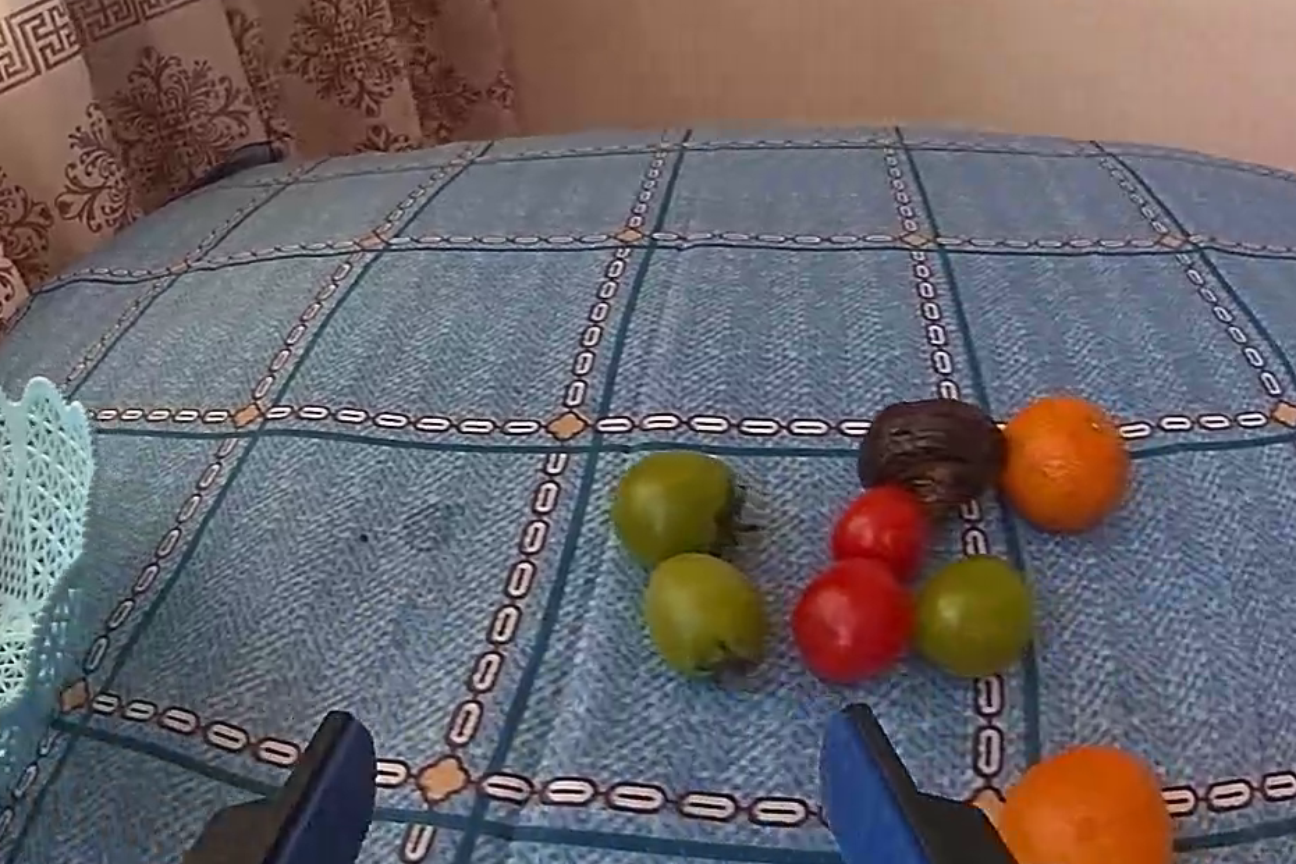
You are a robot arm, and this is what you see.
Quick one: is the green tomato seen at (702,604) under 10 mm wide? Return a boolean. false
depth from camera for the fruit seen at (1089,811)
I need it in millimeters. about 134 mm
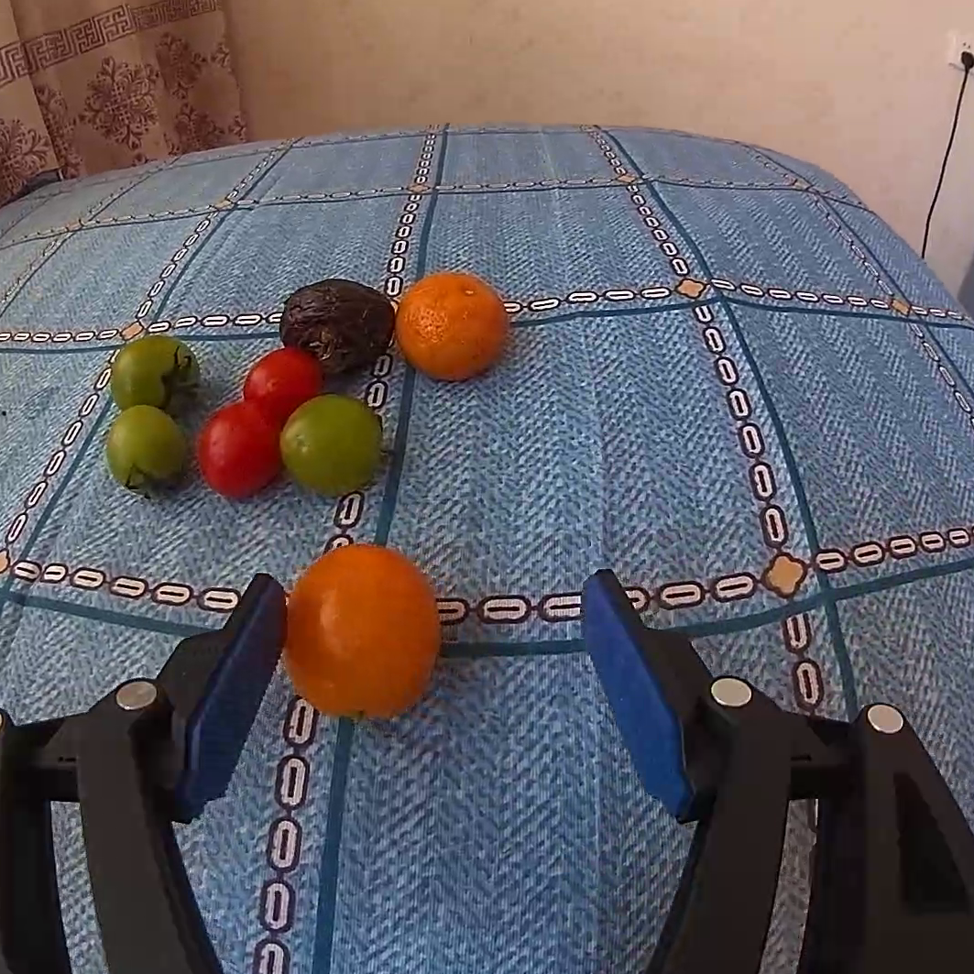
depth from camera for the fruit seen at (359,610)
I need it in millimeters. about 111 mm
